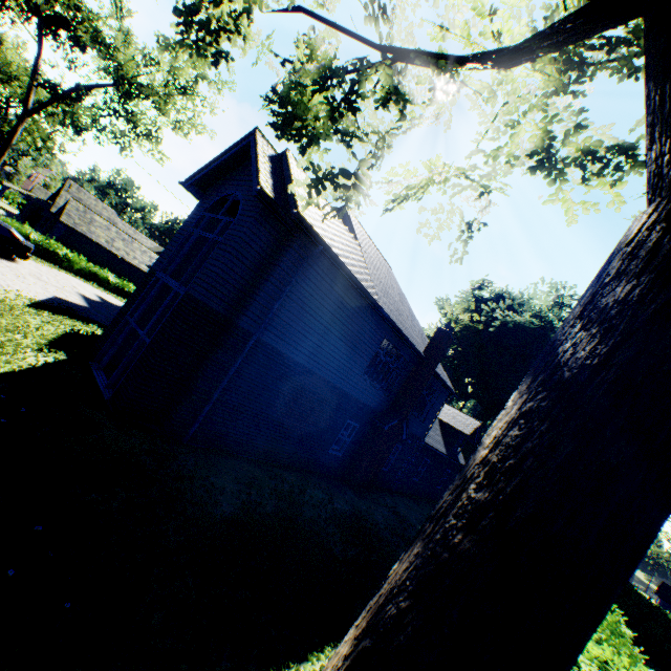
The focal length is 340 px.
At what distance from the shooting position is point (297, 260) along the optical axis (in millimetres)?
9828

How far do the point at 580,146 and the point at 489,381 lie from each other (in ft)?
176

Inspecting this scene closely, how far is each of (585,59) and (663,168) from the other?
48.9 inches

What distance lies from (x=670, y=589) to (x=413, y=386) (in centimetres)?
7442

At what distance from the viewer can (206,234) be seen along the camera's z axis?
33.9 feet

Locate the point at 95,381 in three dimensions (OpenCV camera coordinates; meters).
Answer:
(-7.11, 1.35, 9.95)

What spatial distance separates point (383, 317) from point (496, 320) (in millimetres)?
41128

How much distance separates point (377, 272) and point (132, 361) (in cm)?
1078

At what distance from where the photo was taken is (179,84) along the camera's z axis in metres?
24.6

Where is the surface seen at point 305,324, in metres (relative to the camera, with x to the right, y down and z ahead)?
(-0.97, -0.36, 10.90)

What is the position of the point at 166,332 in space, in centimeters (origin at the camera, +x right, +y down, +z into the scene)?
(-448, -7, 888)

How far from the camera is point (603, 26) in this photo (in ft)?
4.76

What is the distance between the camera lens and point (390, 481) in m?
19.4

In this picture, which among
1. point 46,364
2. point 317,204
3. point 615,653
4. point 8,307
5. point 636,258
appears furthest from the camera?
point 8,307

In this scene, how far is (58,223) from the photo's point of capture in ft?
110

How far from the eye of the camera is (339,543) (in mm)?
9594

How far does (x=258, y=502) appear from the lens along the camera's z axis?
8734mm

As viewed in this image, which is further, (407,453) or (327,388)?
(407,453)

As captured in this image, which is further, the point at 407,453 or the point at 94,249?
the point at 94,249

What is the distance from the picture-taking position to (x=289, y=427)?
39.6ft

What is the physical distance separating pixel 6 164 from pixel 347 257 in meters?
96.0

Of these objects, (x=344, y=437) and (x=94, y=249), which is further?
(x=94, y=249)

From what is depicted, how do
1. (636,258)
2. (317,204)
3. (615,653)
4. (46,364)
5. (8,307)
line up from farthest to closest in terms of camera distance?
(8,307), (46,364), (615,653), (317,204), (636,258)
